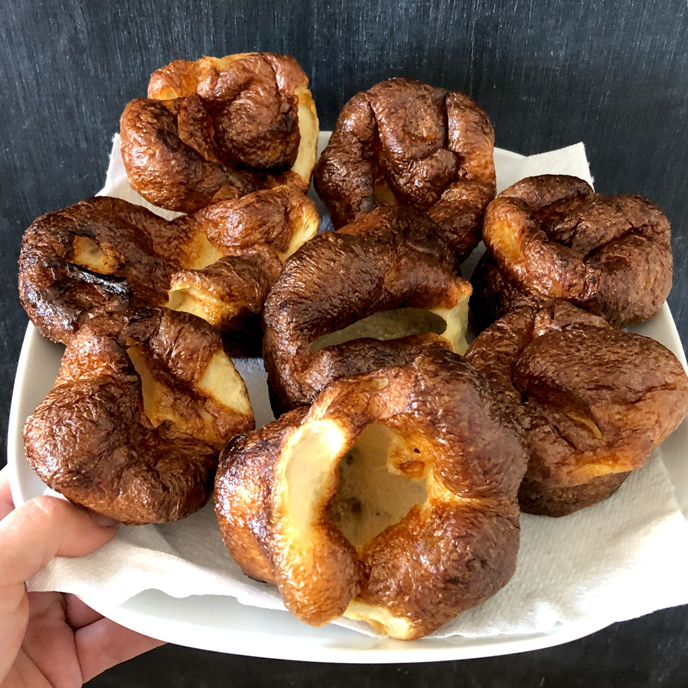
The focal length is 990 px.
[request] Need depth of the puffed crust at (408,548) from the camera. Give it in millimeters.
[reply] 317
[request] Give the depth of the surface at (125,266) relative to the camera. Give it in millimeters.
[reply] 384
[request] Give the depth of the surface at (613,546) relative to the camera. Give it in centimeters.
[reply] 35.2
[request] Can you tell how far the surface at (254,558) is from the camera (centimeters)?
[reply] 32.5
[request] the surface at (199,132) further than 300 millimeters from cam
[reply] Yes.
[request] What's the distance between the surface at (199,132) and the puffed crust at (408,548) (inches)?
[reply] 7.7
